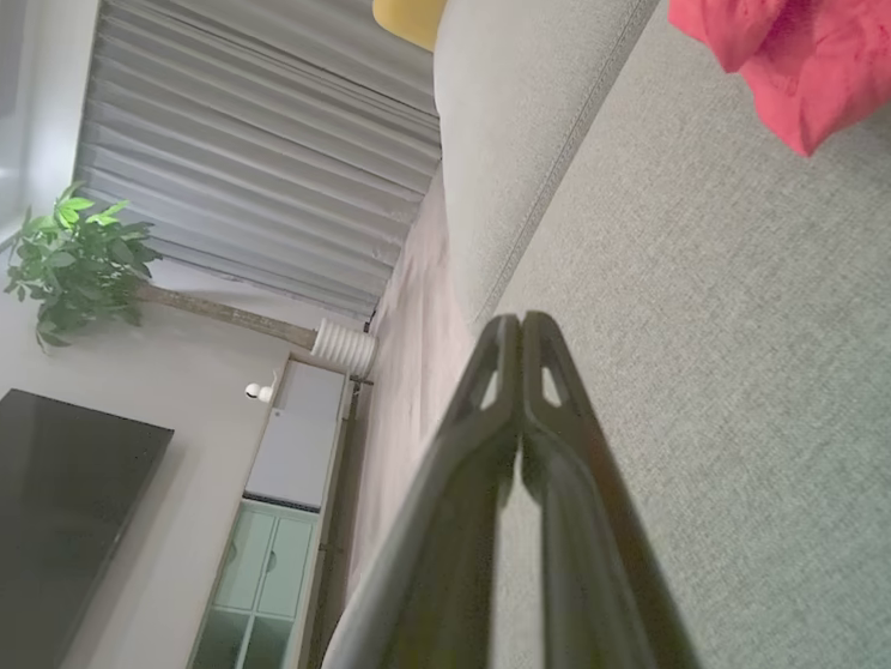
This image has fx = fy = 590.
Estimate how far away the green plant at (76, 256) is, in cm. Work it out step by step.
Physical size: about 72.5 cm
Endpoints: (60, 197), (96, 323)
Size in the image = sqrt((96 - 60)^2 + (323 - 197)^2) = 131 px
Depth = focal length * physical size / size in the image = 590 * 72.5 / 131 = 326.5 cm
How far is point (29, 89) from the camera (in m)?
3.196
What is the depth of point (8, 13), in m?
2.859
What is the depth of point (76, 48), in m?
3.172
